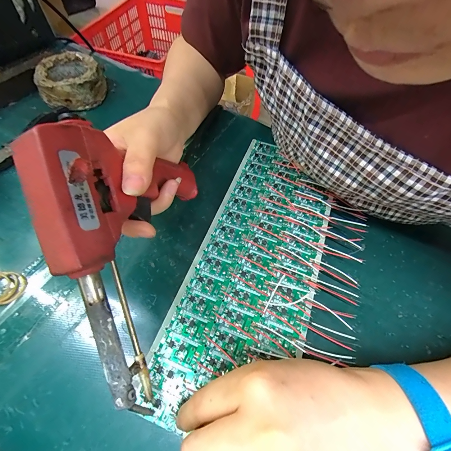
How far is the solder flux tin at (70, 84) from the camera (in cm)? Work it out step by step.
Edge pixels: (33, 81), (106, 81)
Real size ≈ 10.8 cm
Size in the image = 106 − 33 = 73 px
Focal length ≈ 240 px
Depth = focal length × real size / size in the image = 240 × 10.8 / 73 = 35.5 cm
